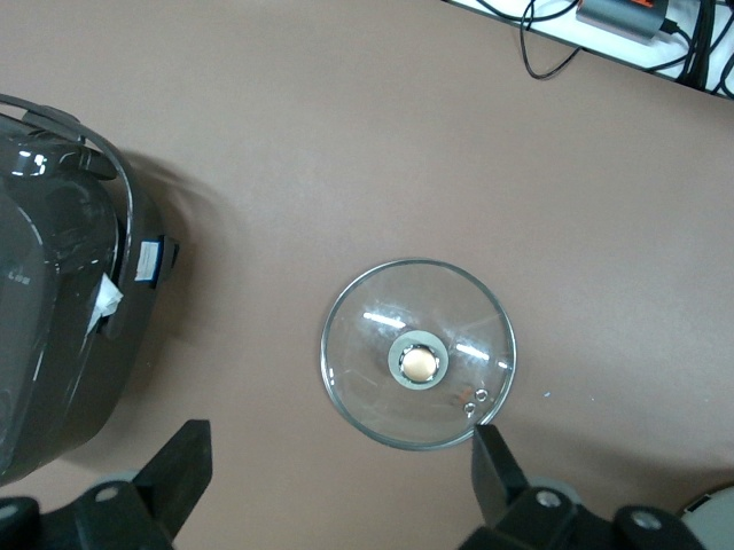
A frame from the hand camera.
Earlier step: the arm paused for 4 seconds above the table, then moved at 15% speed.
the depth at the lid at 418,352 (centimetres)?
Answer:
~50 cm.
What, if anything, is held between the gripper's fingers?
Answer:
Nothing at all
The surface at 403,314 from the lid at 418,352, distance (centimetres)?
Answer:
~7 cm.
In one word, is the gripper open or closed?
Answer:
Open
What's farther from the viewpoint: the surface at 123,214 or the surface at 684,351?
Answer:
The surface at 684,351.
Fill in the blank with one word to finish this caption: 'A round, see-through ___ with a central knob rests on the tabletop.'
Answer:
Lid
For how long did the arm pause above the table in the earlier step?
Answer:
4 seconds
